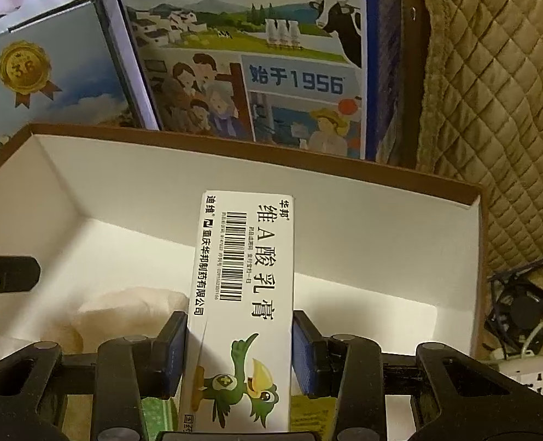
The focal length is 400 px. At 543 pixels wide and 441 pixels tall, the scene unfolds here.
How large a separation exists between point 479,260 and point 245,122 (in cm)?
23.6

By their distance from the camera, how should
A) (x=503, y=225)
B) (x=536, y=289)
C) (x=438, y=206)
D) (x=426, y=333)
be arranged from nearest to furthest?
1. (x=438, y=206)
2. (x=426, y=333)
3. (x=503, y=225)
4. (x=536, y=289)

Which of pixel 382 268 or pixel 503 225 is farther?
pixel 503 225

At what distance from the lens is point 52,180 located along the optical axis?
1.086 ft

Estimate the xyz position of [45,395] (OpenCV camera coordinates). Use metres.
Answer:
(-0.043, 0.034, 0.065)

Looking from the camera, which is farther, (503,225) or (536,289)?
(536,289)

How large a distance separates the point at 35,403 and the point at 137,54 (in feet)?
1.136

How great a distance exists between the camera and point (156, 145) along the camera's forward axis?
25.8cm

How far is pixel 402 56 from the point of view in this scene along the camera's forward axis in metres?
0.345

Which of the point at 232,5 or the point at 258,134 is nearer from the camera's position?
the point at 232,5

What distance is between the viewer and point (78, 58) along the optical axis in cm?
27.3

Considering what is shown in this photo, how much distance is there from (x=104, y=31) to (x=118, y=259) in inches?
7.46

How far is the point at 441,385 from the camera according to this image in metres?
0.072

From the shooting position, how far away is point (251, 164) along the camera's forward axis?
0.782 ft

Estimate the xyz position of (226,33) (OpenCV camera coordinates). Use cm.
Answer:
(-3.2, -14.2, 28.7)

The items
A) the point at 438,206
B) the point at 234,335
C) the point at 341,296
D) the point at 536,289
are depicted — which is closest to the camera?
the point at 234,335

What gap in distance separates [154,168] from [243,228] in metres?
0.152

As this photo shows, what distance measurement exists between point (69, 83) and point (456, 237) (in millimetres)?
297

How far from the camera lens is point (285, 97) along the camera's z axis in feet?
1.012

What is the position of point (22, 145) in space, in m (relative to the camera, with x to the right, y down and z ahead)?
(-0.205, -0.063, 0.291)

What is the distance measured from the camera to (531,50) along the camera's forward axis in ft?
1.139

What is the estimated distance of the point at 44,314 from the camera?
302 millimetres

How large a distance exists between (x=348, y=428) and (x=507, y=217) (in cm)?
55.0
